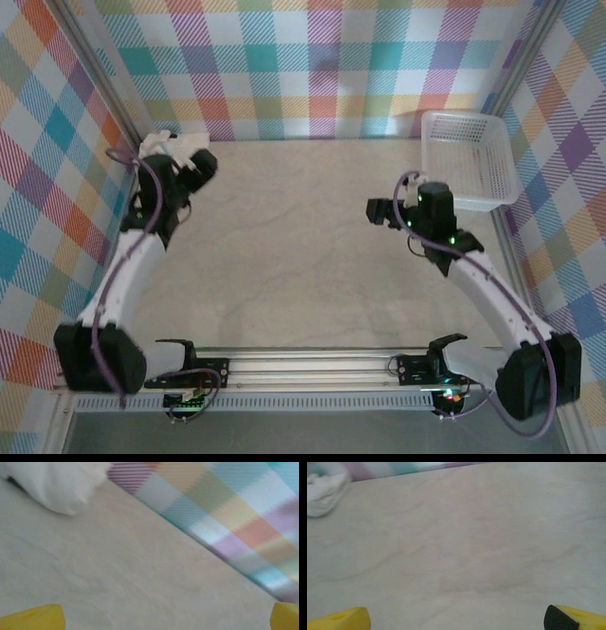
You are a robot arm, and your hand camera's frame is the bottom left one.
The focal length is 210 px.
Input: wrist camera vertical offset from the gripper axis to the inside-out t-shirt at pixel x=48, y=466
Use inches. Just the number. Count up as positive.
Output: 1.0
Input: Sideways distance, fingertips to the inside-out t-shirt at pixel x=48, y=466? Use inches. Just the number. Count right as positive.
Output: -8.0
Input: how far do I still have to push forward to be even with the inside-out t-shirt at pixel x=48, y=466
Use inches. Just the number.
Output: 12.1
